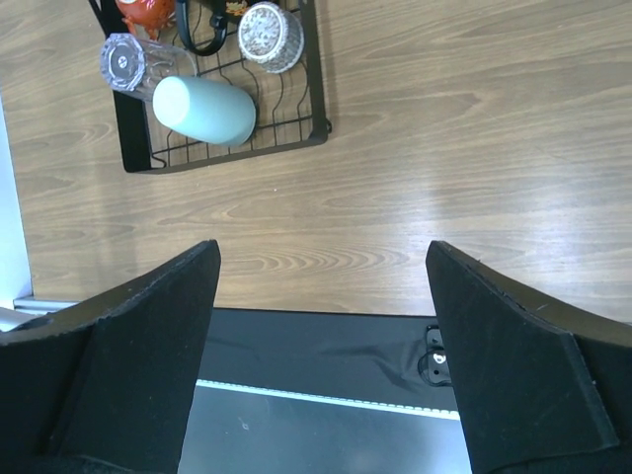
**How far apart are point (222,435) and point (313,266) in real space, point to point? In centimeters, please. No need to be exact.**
About 27 centimeters apart.

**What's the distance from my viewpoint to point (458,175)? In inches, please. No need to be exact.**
Somewhere near 15 inches.

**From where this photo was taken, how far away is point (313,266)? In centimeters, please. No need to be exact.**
Roughly 44 centimeters.

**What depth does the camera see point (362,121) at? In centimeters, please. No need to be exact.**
41 centimeters, roughly.

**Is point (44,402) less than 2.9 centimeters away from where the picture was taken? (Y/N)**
N

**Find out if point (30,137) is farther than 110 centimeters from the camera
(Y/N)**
N

